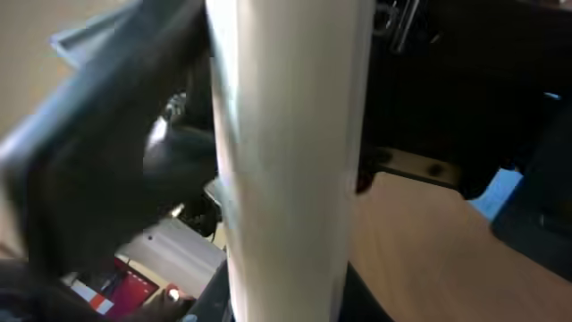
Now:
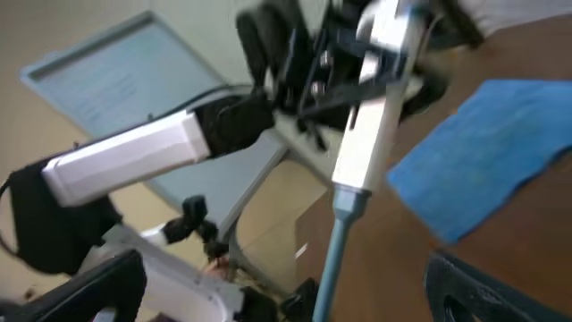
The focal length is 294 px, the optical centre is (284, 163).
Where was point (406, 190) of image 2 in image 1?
hidden
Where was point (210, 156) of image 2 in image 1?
moved
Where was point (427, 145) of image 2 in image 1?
hidden
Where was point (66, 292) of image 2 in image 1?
on the gripper
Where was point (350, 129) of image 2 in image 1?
moved
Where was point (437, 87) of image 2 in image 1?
moved
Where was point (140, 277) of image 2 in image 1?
on the gripper
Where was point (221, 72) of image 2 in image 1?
hidden
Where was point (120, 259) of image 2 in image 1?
on the gripper
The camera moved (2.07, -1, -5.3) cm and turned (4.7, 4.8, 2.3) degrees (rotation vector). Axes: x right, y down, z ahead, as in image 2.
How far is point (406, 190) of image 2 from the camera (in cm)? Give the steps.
In image 1: hidden, so can't triangulate
Estimated depth ≈ 59.7 cm
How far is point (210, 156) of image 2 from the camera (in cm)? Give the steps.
In image 1: it moved, so can't triangulate
Estimated depth ≈ 31.7 cm
